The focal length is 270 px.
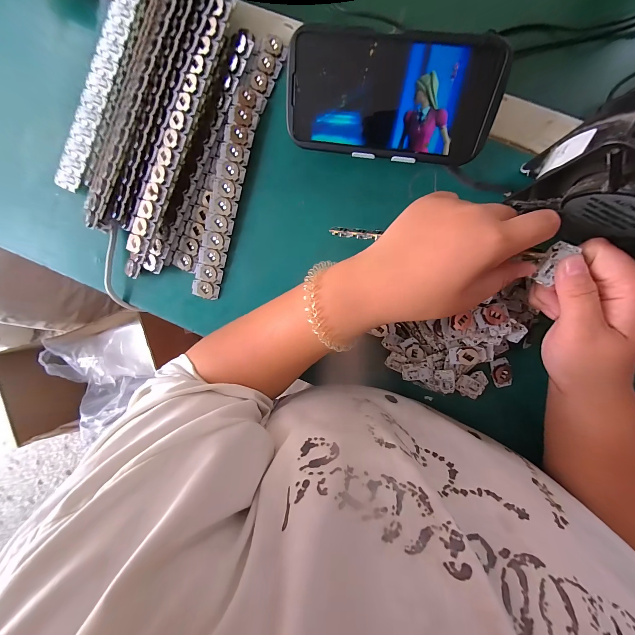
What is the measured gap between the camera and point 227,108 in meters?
0.28

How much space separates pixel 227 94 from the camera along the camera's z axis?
0.28 m

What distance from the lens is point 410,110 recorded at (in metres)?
0.23

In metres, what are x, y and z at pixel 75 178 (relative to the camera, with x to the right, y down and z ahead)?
(-0.276, -0.159, 0.310)

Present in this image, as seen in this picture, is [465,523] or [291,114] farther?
[291,114]

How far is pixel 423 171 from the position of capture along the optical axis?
0.27 metres

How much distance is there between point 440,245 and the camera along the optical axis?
6.54 inches

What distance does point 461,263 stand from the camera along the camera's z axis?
0.16 m

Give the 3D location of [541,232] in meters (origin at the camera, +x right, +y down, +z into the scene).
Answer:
(0.134, -0.051, 0.163)

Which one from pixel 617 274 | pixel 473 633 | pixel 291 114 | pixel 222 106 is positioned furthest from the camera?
pixel 222 106

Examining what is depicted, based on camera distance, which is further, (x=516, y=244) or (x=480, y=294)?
(x=480, y=294)

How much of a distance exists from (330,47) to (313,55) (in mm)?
14

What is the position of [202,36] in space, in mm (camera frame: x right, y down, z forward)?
(-110, -269, 261)

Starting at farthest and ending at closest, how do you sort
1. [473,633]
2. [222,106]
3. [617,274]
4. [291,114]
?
[222,106] → [291,114] → [617,274] → [473,633]

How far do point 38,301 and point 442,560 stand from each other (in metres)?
1.04

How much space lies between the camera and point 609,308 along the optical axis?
0.18m

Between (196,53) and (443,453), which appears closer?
(443,453)

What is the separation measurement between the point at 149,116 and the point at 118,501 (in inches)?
12.98

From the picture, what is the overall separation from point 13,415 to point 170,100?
110.8 centimetres

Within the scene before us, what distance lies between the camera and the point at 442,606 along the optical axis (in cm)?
13.6

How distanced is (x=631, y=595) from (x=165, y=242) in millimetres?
443

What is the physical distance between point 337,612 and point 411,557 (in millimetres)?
54

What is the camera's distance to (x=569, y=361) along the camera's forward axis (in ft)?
0.62
